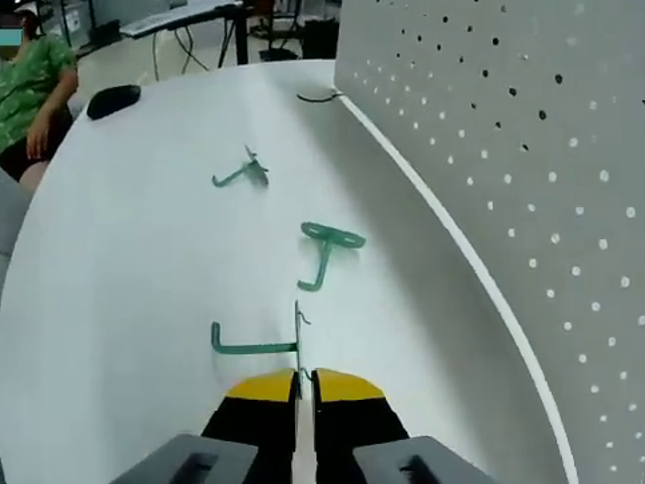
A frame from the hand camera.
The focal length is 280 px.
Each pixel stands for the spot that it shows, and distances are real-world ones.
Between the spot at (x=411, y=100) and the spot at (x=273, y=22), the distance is 4279 mm.
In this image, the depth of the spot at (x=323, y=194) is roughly 234 mm.
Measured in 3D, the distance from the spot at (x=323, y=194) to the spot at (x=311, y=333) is 119 mm.
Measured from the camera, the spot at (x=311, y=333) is 162 mm away.
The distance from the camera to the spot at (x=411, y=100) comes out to 225 mm.
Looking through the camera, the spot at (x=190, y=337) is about 150 mm away.
